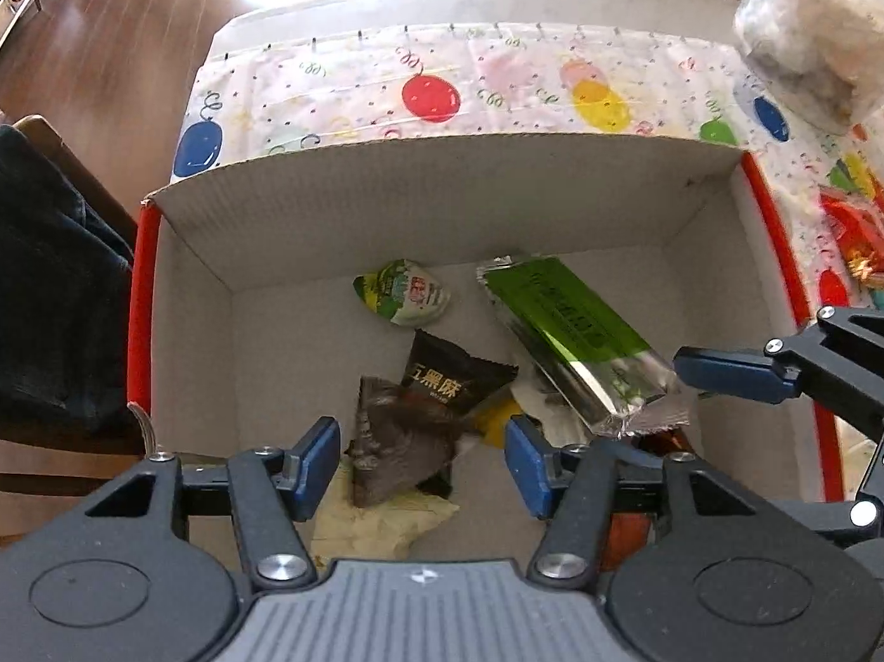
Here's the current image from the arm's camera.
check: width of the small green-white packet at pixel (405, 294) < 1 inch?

No

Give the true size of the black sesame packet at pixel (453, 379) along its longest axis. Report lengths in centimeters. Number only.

4.5

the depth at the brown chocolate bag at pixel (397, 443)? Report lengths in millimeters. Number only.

202

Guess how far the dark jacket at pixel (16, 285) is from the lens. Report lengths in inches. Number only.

12.8

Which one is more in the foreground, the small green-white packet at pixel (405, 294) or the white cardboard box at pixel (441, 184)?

white cardboard box

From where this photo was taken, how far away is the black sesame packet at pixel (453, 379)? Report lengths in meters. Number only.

0.223

